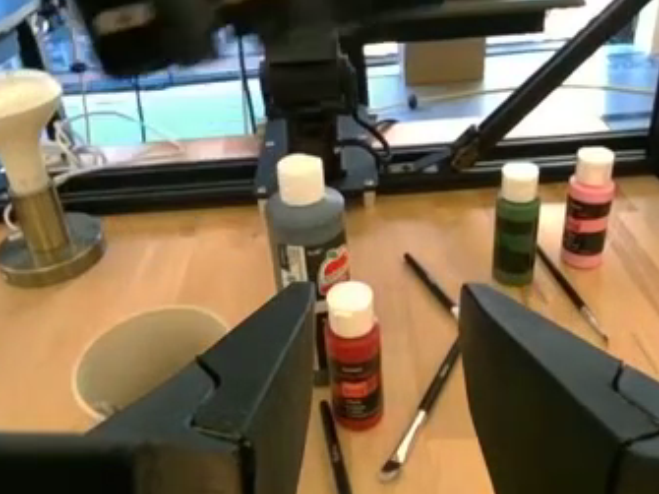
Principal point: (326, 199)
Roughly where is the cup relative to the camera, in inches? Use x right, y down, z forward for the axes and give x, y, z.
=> (-3.9, 3.2, 14.2)
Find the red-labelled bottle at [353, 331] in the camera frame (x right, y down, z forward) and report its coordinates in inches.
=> (0.6, 3.0, 14.4)
